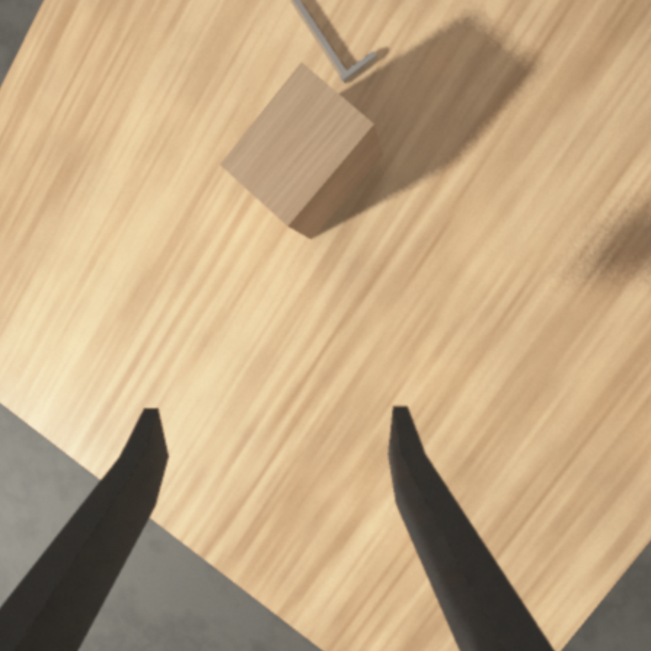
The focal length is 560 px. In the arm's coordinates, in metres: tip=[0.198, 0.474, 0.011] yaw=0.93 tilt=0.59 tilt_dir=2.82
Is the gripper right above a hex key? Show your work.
Hex key: at (328, 47)
Spot straight below the gripper: (329, 389)
Offset right in the picture: about 0.002 m
Offset up in the picture: about 0.143 m
Picture right, in the arm's axes = (cos(yaw), sin(yaw)) = (cos(0.93), sin(0.93)) = (0.598, 0.802)
Picture up, in the arm's axes = (-sin(yaw), cos(yaw)) = (-0.802, 0.598)
Move = offset right * picture right + offset up * picture up = 0.002 * (0.598, 0.802) + 0.143 * (-0.802, 0.598) = (-0.113, 0.087) m
Goal = tip + move = (0.198, 0.474) + (-0.113, 0.087) = (0.085, 0.561) m
Distance to move = sqrt((-0.113)^2 + 0.087^2) = 0.143 m
Lined up (within 0.02 m)? 0.143 >= 0.02, so no
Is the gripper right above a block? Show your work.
Block: at (305, 152)
Spot straight below the gripper: (329, 389)
Offset right in the picture: about -0.001 m
Offset up in the picture: about 0.090 m
Picture right, in the arm's axes = (cos(yaw), sin(yaw)) = (cos(0.93), sin(0.93)) = (0.598, 0.802)
Picture up, in the arm's axes = (-sin(yaw), cos(yaw)) = (-0.802, 0.598)
Move = offset right * picture right + offset up * picture up = -0.001 * (0.598, 0.802) + 0.090 * (-0.802, 0.598) = (-0.073, 0.053) m
Goal = tip + move = (0.198, 0.474) + (-0.073, 0.053) = (0.125, 0.527) m
Distance to move = sqrt((-0.073)^2 + 0.053^2) = 0.090 m
Lined up (within 0.02 m)? 0.090 >= 0.02, so no
